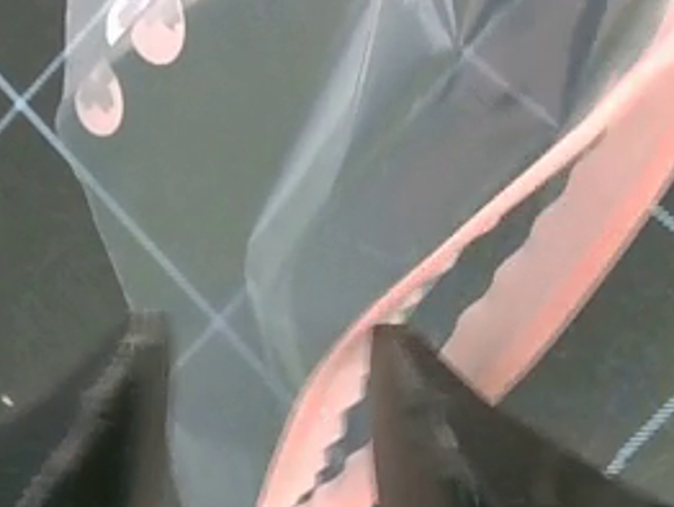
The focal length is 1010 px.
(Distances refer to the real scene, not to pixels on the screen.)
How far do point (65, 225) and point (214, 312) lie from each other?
6.1 centimetres

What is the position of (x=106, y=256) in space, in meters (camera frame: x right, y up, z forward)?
(-0.074, -0.001, 0.320)

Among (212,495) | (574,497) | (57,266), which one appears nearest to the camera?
(574,497)

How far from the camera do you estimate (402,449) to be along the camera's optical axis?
114 mm

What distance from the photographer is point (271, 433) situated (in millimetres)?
295

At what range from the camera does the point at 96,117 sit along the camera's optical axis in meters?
0.331

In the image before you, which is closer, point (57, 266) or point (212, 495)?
point (212, 495)

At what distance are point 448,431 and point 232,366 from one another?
207 mm

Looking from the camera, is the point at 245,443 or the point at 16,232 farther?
the point at 16,232

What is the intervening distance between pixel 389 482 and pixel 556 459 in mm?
36

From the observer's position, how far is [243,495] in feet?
0.964

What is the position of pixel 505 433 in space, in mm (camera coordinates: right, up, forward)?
(16, -17, 99)

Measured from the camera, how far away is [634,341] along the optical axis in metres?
0.270

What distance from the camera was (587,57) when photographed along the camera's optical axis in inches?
11.60

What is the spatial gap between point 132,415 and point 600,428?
18.4cm

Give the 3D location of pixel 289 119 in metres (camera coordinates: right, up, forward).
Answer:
(-0.015, 0.041, 0.311)

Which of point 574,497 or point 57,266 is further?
point 57,266

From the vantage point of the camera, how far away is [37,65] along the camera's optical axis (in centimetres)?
34.0

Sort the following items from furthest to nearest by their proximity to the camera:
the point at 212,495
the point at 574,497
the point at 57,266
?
1. the point at 57,266
2. the point at 212,495
3. the point at 574,497

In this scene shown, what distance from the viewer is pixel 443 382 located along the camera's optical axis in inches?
4.58

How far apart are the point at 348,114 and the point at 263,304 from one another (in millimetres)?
63

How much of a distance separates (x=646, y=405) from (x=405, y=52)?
0.404 feet

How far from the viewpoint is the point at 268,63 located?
1.038 ft
